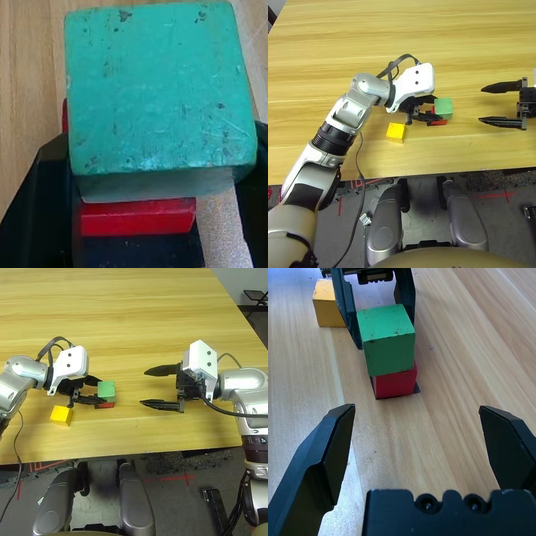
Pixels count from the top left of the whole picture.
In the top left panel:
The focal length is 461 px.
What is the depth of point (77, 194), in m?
0.104
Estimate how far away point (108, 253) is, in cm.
16.7
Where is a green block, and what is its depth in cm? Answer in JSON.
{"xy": [158, 97], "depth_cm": 9.7}
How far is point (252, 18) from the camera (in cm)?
20.0
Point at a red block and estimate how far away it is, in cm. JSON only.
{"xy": [134, 215], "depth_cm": 13.5}
